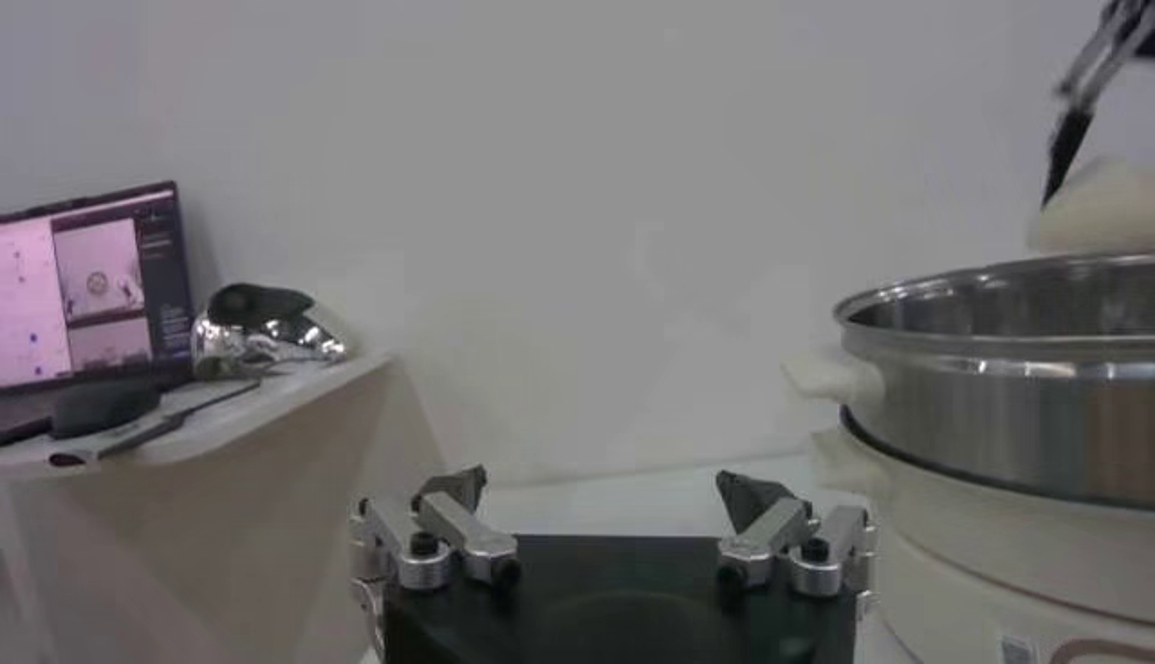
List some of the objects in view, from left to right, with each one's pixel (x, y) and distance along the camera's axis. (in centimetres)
1. black computer mouse: [83, 408]; 52.7 cm
2. laptop: [92, 287]; 77.9 cm
3. silver foil object: [244, 331]; 69.8 cm
4. white electric steamer pot: [997, 426]; 27.3 cm

